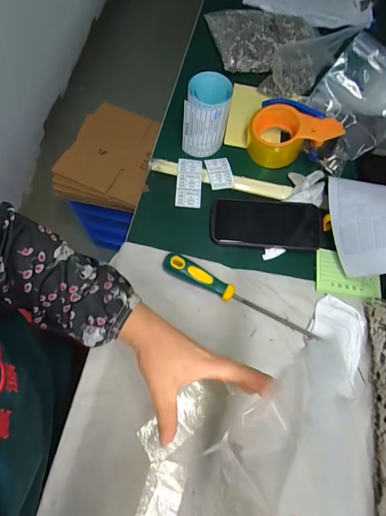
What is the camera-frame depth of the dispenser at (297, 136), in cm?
52.2
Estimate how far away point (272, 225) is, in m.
0.47
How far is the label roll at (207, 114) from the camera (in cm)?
49.9
